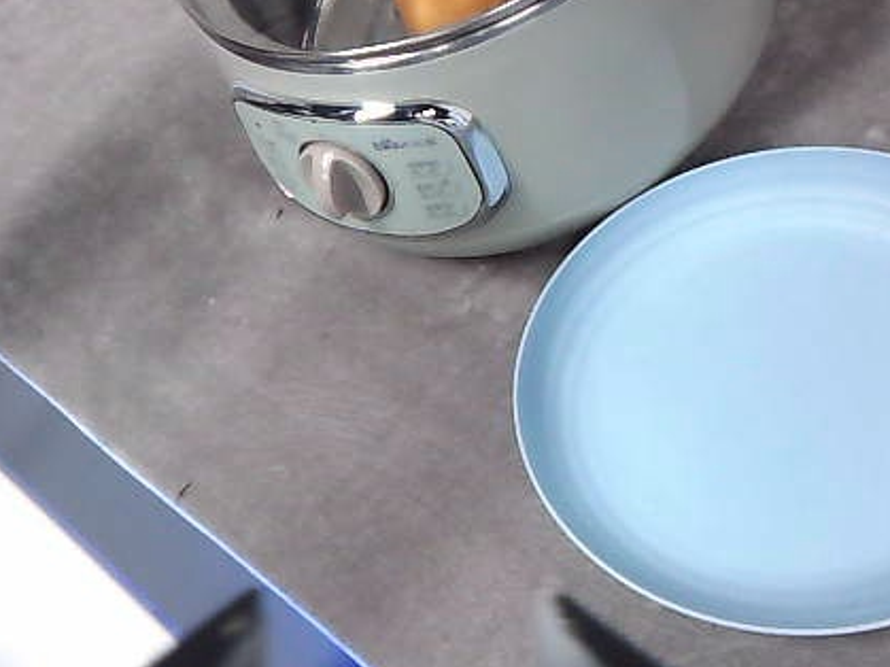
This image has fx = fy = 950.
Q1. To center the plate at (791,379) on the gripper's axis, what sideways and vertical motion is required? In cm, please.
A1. right: 15.0, then down: 4.4

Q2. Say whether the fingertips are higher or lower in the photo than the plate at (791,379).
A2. lower

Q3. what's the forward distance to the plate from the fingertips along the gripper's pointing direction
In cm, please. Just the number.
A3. 23.7

